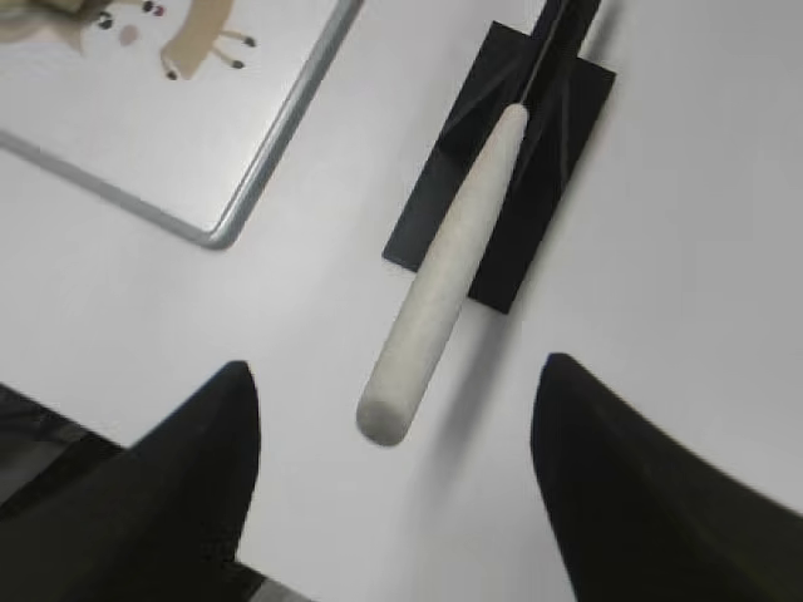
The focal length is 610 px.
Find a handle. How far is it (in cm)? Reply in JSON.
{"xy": [410, 354], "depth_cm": 20.3}
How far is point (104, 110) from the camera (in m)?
0.364
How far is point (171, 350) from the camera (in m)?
0.354
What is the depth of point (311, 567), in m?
0.339
